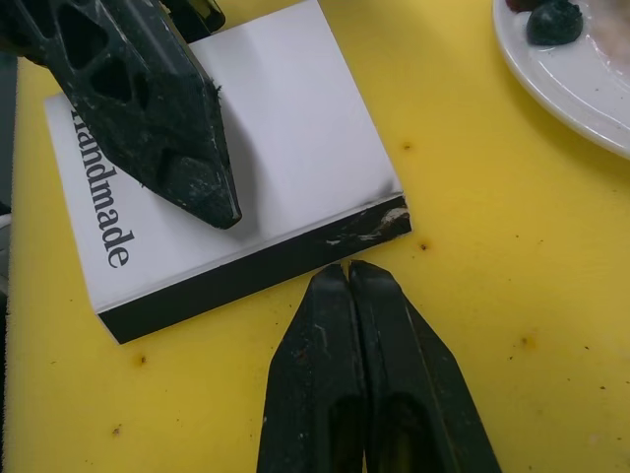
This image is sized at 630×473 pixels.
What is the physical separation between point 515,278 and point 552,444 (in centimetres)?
3.7

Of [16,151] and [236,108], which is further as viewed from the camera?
[16,151]

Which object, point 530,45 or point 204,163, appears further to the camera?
point 530,45

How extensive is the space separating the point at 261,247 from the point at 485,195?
0.210 feet

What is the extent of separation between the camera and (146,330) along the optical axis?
10.1 cm

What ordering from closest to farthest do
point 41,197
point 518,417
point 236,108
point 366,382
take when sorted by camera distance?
point 366,382
point 518,417
point 236,108
point 41,197

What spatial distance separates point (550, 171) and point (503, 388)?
6.2 centimetres

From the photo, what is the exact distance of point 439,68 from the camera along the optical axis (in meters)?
0.129

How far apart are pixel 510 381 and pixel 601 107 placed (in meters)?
0.075

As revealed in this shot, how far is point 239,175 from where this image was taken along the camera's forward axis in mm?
101

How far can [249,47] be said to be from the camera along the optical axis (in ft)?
0.370

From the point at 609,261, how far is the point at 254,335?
92 millimetres

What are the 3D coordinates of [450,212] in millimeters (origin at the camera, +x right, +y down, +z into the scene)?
(38, -6, 106)

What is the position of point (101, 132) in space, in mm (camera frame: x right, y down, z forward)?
(-44, -21, 80)

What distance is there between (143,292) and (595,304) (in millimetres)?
110

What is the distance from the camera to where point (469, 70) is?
0.415 ft

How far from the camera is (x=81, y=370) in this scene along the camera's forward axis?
0.104 meters

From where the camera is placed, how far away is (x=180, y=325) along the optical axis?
0.104 metres

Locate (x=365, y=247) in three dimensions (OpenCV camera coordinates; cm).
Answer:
(1.4, 0.3, 10.3)

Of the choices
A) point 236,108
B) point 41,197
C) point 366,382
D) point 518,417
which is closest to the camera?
point 366,382

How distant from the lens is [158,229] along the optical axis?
9.8 centimetres

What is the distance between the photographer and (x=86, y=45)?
7.6 centimetres

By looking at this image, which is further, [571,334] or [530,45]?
[530,45]
